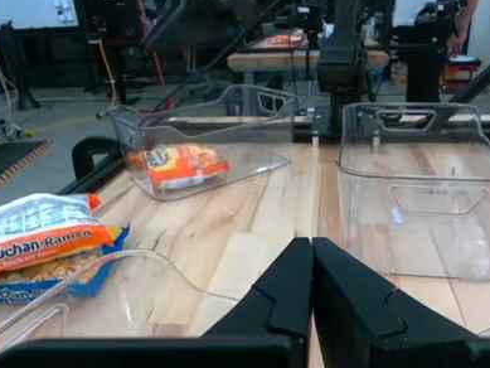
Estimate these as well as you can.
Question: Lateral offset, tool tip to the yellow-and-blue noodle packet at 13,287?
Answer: 243 millimetres to the left

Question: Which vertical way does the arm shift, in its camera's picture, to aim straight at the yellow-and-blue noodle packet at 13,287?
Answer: down

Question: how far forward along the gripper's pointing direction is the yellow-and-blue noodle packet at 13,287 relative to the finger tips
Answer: 212 millimetres

